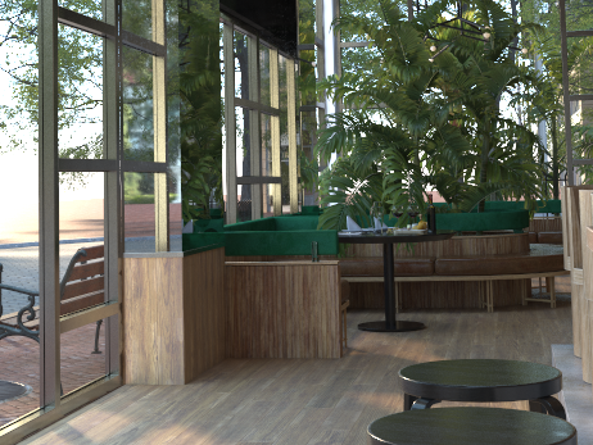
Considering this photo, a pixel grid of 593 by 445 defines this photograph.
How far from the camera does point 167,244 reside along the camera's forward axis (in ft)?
22.7

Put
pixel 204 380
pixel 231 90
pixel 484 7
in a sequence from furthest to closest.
pixel 484 7
pixel 231 90
pixel 204 380

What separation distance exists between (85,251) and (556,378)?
4.10m

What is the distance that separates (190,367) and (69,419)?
3.88ft

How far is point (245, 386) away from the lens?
268 inches

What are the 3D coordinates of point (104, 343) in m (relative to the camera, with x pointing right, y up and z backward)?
(-1.13, -0.70, -6.85)

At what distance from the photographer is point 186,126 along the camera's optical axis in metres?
7.00

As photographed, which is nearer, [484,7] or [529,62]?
[484,7]

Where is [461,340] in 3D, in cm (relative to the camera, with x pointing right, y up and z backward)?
(119, -84, -844)

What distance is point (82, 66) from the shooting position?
6475 mm

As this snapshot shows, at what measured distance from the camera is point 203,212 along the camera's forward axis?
7373 mm

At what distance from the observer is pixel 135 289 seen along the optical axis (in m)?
6.95

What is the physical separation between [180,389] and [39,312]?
1.20m

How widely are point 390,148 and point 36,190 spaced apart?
17.2 feet

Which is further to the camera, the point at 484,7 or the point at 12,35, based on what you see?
the point at 484,7

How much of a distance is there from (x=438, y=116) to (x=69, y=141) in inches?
197

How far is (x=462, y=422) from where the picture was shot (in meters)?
2.40

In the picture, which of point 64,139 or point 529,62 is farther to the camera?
point 529,62

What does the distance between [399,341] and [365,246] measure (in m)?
2.25

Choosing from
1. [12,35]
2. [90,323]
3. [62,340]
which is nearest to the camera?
[12,35]

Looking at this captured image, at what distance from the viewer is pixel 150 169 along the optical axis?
6905mm

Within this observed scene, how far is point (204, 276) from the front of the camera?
738 centimetres

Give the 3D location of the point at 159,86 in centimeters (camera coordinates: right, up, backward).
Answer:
(-83, 83, -687)
